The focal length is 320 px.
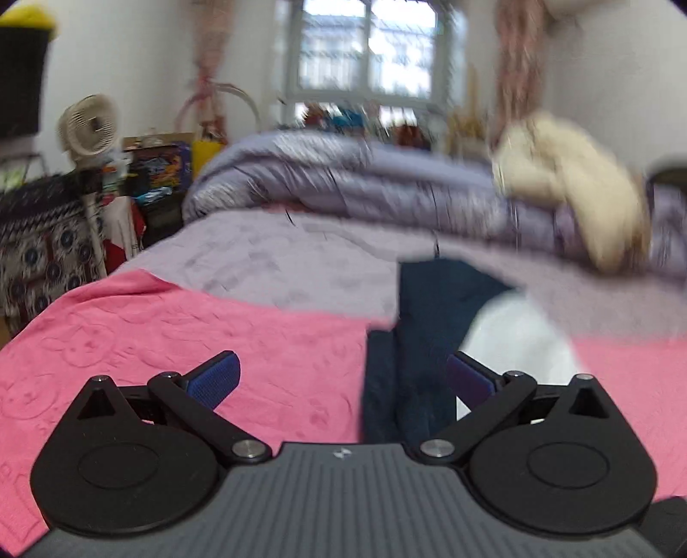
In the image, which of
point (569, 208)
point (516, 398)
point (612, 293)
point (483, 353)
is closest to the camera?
point (516, 398)

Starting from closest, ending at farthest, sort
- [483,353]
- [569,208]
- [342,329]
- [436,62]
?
[483,353] → [342,329] → [569,208] → [436,62]

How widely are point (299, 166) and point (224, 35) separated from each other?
6.215 ft

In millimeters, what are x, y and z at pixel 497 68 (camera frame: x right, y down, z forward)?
(1070, -1485, 1721)

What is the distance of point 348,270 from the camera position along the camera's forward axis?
54.8 centimetres

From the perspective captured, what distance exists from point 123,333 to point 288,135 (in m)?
0.728

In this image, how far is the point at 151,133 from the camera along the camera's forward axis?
1716mm

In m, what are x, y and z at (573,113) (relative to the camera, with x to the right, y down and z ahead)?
(1.606, -1.171, 1.607)

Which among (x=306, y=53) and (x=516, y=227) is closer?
(x=516, y=227)

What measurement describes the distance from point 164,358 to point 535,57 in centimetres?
253.4

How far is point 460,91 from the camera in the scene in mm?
2099

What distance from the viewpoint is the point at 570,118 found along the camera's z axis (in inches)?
64.97

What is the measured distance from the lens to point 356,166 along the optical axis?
81.2 centimetres

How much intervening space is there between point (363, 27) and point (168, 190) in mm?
2340

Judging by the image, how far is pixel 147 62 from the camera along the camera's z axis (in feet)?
4.789

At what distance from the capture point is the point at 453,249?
70.5 centimetres

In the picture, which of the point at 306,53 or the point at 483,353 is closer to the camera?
the point at 483,353

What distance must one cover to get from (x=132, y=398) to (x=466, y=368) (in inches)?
4.72

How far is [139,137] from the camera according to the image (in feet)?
5.087

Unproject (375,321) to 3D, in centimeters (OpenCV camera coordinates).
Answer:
(3.6, 5.2, 38.8)

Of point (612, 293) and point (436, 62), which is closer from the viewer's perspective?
point (612, 293)

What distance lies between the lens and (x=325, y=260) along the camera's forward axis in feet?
1.896

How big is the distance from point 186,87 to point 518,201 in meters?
2.369
